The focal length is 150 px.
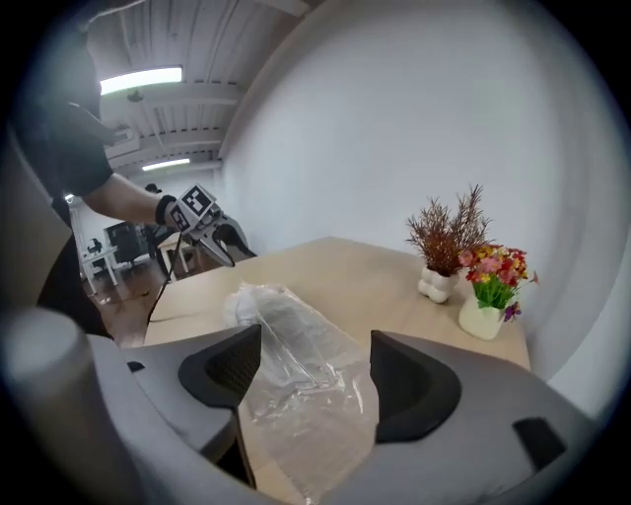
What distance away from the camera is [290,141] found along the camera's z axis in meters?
1.19

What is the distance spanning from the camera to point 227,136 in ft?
8.35

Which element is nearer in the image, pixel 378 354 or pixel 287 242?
pixel 378 354

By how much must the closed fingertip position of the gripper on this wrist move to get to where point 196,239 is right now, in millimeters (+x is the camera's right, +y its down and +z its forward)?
(-255, -85, 167)

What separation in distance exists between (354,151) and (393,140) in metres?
0.25

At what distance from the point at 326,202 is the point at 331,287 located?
79.1 cm

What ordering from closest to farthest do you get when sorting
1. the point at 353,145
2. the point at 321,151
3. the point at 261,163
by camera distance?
1. the point at 353,145
2. the point at 321,151
3. the point at 261,163

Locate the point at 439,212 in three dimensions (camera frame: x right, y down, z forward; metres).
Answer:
(0.307, -0.103, 0.306)

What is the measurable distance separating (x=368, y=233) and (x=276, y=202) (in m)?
1.19

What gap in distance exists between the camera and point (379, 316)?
12.84 inches

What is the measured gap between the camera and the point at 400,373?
5.4 cm

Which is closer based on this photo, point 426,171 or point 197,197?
point 197,197

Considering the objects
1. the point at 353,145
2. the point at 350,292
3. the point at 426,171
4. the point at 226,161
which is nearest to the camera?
the point at 350,292

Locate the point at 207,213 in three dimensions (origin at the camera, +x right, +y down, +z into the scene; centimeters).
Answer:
(-24.9, -9.1, 29.0)

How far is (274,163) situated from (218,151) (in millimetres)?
3979

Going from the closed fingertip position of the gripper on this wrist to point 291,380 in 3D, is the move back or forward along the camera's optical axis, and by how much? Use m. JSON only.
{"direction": "forward", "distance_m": 0.083}

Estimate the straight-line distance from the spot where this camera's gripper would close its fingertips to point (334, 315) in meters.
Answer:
0.26

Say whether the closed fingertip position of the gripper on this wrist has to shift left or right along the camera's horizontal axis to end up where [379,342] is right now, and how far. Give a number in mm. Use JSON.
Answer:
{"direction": "right", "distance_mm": 42}

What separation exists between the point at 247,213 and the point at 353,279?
100.73 inches

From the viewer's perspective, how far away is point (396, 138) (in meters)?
0.59

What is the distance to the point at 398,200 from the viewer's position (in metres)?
0.69

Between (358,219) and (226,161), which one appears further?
(226,161)

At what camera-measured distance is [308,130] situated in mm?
1001

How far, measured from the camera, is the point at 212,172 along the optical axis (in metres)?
3.94

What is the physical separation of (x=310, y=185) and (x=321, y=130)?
438 millimetres

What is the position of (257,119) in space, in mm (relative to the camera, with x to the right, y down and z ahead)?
(-783, -1780, 1509)

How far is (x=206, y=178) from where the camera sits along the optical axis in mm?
3873
